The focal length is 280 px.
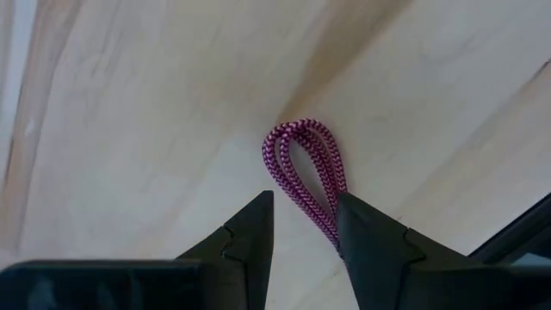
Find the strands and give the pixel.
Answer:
(330,232)

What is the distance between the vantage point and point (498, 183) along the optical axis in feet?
0.448

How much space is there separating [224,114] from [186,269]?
93 millimetres

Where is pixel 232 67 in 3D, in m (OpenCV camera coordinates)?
(-0.018, -0.036, 0.113)

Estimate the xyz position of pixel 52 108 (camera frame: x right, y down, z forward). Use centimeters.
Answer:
(-9.7, -2.1, 11.9)

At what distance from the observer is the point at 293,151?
0.126 metres

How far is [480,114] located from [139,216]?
0.169 meters

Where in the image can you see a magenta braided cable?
(306, 164)

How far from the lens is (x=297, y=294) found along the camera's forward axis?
0.541 feet

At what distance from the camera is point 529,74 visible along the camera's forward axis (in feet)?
0.380

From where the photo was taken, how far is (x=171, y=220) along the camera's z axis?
143 mm

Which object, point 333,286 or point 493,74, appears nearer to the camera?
point 493,74

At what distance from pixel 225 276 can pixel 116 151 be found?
0.350ft

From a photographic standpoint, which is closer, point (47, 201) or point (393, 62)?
point (393, 62)

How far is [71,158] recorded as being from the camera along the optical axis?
0.128 metres

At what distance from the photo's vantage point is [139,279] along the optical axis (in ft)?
0.112

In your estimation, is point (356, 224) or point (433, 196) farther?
point (433, 196)

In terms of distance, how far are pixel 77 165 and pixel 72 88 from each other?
1.44 inches

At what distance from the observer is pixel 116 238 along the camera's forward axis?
147 millimetres
